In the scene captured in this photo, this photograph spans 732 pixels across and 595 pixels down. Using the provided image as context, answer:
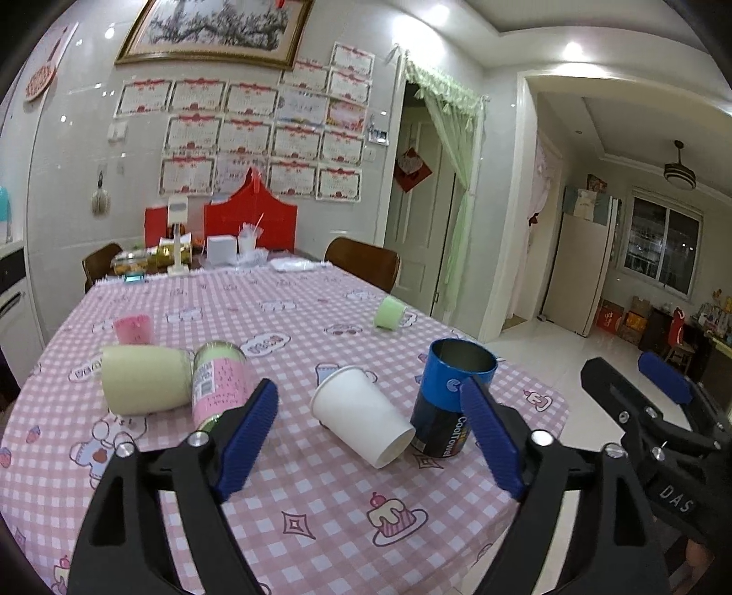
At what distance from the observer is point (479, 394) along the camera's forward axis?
0.098 meters

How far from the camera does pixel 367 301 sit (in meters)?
0.681

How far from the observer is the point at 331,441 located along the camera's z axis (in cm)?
26.4

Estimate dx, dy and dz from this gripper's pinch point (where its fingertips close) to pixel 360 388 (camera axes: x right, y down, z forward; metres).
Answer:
(-0.006, 0.041, 0.123)

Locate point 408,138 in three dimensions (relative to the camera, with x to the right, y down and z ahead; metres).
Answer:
(0.364, -1.515, 2.213)

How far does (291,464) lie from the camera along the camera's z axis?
0.743 ft

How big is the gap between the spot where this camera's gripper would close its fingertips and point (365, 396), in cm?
12.7

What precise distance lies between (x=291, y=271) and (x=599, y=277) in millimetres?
3302

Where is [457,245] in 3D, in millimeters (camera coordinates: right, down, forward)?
(747, -507, 2238)

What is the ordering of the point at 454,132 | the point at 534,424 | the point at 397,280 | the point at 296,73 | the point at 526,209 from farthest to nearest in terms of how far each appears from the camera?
the point at 397,280, the point at 526,209, the point at 454,132, the point at 296,73, the point at 534,424

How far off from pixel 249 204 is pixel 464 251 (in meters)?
1.782

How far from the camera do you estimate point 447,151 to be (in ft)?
5.827

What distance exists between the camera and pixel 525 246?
2330 millimetres

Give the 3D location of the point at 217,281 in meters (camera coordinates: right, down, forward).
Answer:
(-0.412, -0.069, 0.693)

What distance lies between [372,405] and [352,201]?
147.7 centimetres

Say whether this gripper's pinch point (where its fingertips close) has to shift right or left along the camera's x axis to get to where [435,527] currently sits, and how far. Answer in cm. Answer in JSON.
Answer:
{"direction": "right", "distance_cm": 5.6}

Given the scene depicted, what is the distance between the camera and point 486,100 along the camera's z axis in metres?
1.785

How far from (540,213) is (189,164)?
3.189 meters

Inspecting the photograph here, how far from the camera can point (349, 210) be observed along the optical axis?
155.5 cm

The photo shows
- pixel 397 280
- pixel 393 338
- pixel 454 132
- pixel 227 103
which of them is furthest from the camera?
pixel 397 280

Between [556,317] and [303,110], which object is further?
[556,317]

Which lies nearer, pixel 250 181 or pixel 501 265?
pixel 250 181

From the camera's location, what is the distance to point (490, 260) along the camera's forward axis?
2112 millimetres

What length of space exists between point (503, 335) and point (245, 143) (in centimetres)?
255.2

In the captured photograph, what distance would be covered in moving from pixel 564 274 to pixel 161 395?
3.680 meters

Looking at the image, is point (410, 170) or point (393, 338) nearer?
point (393, 338)

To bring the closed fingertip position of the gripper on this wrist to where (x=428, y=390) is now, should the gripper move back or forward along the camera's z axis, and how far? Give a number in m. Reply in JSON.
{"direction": "forward", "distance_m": 0.109}
